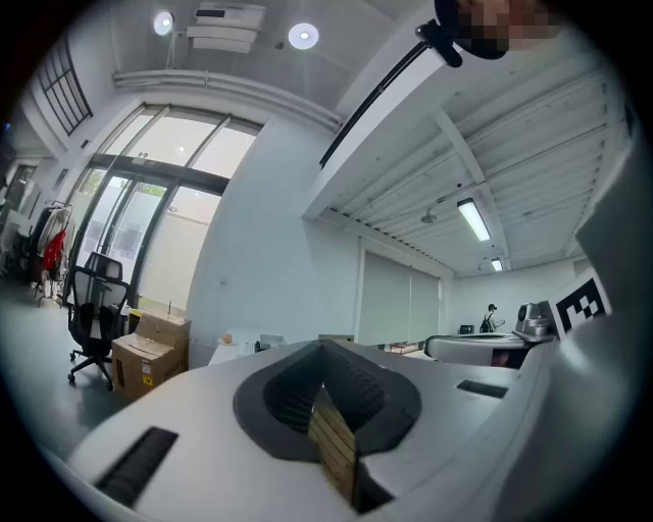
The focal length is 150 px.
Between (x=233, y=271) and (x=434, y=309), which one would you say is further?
(x=434, y=309)

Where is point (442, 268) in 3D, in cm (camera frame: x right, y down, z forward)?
(351.4, 22.0, 403.4)

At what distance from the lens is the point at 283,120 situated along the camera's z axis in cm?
252.5

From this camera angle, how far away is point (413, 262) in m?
3.572

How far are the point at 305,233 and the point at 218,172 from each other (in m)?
1.896

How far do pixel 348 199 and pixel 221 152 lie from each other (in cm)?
253.5

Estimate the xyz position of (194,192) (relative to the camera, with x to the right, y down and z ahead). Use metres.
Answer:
(-2.094, -1.101, 1.872)

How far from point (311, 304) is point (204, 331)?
140.0 cm

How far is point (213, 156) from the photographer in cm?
210.2

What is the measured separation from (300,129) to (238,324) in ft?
12.331

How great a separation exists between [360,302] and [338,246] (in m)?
0.989

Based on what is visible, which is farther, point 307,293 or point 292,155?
point 292,155

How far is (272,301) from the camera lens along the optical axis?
1.865m

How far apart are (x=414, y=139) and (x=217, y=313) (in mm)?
2783

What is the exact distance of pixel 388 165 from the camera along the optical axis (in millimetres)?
1476

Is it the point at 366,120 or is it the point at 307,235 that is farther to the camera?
the point at 307,235

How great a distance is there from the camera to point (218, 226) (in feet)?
5.632

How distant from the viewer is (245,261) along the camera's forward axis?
1.804 meters

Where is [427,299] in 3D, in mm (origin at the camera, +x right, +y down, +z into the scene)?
(2819, 1066, 3815)

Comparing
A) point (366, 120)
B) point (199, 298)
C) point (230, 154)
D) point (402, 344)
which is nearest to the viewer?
point (366, 120)

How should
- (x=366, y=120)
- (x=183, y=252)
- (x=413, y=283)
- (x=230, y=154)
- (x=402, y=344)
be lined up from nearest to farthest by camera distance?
(x=366, y=120), (x=183, y=252), (x=230, y=154), (x=402, y=344), (x=413, y=283)

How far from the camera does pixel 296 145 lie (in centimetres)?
252.6

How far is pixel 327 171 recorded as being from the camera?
1.683 meters
